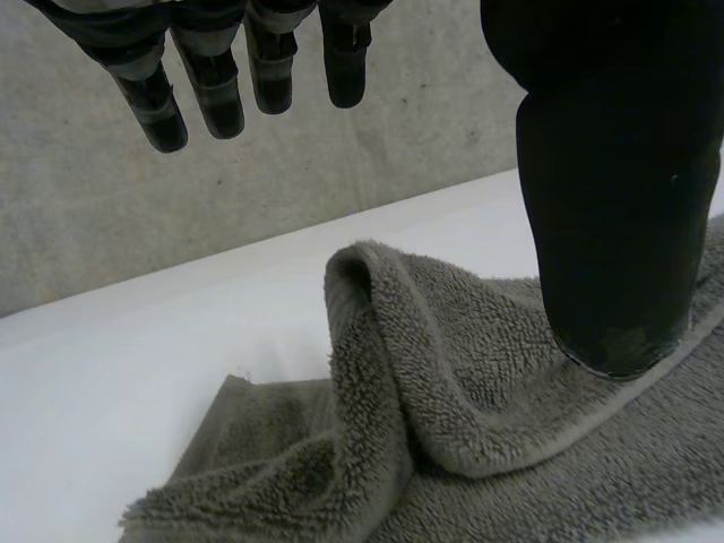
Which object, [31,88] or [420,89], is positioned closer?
[31,88]

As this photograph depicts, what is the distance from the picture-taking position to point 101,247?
2.018ft

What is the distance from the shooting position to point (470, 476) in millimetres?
175

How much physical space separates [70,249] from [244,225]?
0.23 metres

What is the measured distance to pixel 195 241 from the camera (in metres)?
0.65

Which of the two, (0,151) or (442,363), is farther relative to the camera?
(0,151)

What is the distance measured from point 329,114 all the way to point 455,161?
23.0 centimetres

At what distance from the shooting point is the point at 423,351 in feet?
0.61

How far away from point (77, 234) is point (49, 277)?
0.07 m

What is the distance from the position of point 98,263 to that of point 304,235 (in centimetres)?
29.0

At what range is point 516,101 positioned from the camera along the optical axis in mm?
760

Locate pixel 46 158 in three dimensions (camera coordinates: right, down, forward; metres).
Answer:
(-0.406, -0.150, 0.565)

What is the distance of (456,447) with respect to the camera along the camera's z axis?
174mm

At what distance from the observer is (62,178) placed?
57.7 centimetres

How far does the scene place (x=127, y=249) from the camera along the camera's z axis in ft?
2.06

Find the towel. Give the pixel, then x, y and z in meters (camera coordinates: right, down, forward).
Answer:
[429,373], at (0.027, 0.041, 0.183)

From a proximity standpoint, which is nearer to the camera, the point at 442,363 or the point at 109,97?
the point at 442,363

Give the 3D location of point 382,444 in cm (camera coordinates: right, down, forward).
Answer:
(0.7, 6.2, 16.3)
